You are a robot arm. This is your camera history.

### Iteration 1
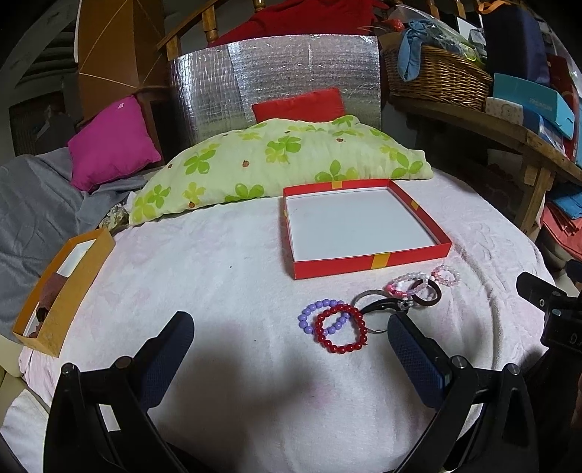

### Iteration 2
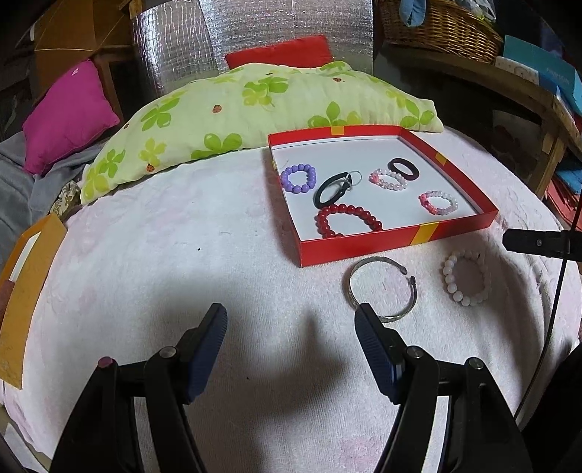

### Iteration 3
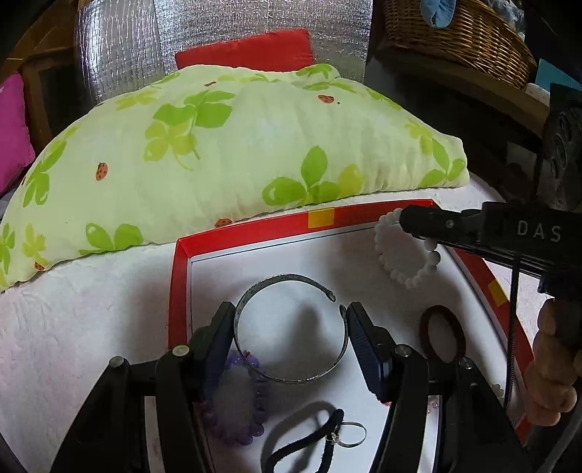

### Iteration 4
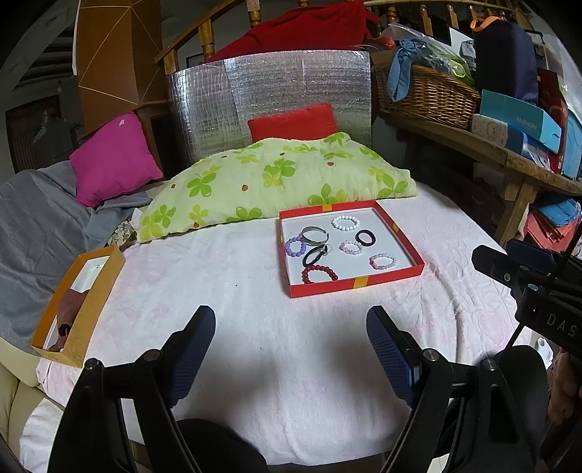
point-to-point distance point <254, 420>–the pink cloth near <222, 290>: 26 cm
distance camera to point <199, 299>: 41 cm
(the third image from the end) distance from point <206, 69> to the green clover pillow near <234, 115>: 65 cm
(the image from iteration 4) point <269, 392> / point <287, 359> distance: 6 cm
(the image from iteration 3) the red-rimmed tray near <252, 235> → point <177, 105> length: 18 cm
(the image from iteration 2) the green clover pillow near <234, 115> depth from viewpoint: 38 cm
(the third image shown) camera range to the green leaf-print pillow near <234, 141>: 20 cm
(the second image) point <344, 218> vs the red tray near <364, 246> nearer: The red tray near <364, 246>
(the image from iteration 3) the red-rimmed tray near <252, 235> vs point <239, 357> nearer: Point <239, 357>
